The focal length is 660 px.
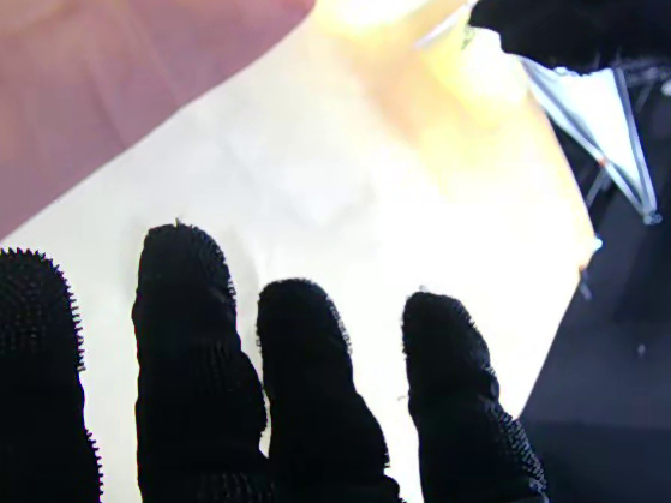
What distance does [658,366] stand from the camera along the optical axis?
8.292ft

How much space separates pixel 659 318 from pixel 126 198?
2559mm

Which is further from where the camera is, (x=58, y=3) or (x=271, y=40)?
(x=271, y=40)

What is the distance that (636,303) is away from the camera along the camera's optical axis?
111.94 inches

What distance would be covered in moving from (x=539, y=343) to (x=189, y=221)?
72.3 centimetres

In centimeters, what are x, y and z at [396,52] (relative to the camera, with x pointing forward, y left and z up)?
(107.2, -10.2, 32.5)

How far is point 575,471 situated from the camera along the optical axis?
2.402 meters

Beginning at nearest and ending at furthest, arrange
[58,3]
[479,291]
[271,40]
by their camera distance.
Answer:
1. [58,3]
2. [271,40]
3. [479,291]

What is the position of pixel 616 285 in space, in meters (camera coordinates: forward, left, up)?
(2.964, -1.315, -0.158)

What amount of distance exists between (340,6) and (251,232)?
38.2cm

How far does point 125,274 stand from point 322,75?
0.403 m

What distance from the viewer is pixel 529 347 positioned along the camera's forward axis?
1208 millimetres

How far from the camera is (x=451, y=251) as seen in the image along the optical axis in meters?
1.108

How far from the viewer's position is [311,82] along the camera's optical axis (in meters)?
0.960

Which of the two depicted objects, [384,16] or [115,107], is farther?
[384,16]

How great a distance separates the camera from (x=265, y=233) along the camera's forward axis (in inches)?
35.60

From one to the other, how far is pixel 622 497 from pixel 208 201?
2047mm

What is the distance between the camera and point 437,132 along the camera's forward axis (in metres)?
1.115

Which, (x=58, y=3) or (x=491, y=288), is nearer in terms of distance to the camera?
(x=58, y=3)

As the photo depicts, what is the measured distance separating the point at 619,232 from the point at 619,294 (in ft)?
1.505

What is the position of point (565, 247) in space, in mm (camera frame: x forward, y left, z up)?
(1324, -478, 7)

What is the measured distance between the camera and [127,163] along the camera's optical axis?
0.808m

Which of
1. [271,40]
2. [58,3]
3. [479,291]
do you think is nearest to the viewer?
[58,3]
